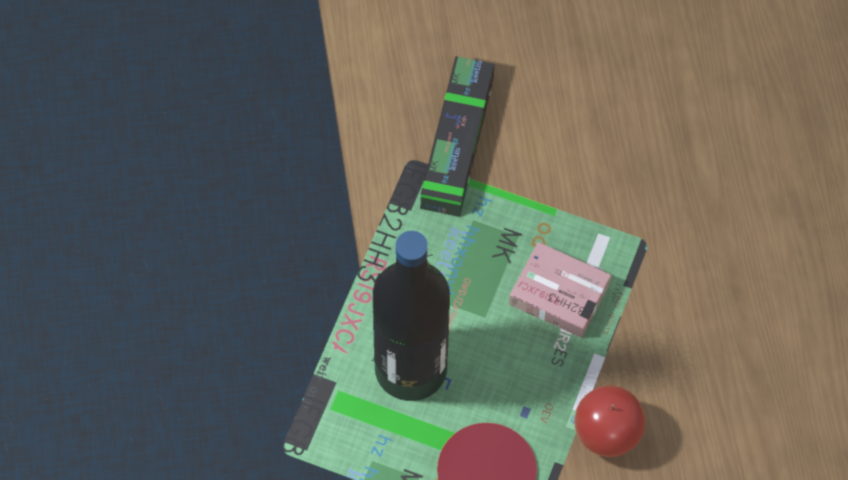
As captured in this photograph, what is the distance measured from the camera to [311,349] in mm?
3378

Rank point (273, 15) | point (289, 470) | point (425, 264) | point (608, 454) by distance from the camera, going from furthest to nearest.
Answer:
1. point (273, 15)
2. point (289, 470)
3. point (608, 454)
4. point (425, 264)

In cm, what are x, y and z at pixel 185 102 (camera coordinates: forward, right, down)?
(353.2, -32.8, -18.9)

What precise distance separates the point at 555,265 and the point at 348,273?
768 millimetres

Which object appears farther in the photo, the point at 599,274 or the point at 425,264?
the point at 599,274

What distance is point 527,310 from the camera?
2.692 m

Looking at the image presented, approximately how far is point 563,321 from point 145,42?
1105 mm

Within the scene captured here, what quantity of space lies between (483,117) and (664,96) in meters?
0.202

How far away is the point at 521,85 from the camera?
2815 mm

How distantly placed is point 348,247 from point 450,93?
70.6cm

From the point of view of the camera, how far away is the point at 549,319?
8.810 feet

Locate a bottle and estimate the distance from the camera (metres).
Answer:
[411,322], 2.481 metres

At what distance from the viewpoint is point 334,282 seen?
3.419 meters

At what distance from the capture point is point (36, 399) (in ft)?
10.975

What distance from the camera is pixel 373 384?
2.664 metres

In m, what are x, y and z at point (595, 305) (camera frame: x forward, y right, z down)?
(2.676, 0.179, 0.068)

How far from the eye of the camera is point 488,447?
2.631 m

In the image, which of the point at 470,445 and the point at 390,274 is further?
the point at 470,445
